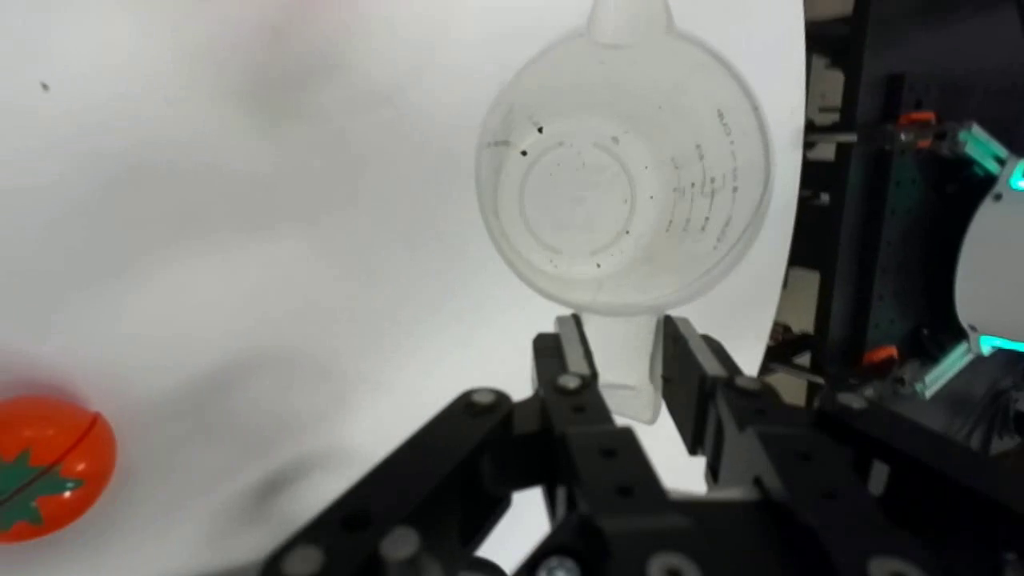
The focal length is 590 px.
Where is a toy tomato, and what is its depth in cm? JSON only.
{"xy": [58, 446], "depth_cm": 25.0}
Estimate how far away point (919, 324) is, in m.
0.572
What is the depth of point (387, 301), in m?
0.340
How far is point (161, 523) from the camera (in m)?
0.305
